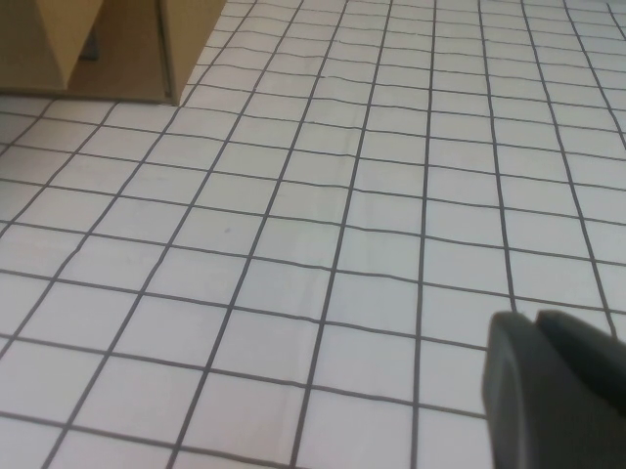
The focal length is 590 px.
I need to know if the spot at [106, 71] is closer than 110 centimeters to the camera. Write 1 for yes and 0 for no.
1
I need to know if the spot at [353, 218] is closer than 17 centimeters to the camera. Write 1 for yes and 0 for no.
0
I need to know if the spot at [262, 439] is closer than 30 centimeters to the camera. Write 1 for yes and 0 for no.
1
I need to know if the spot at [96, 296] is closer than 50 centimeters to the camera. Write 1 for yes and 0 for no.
1
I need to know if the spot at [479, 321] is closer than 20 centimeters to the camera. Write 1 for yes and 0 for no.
0
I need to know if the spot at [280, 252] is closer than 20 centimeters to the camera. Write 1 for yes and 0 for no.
0
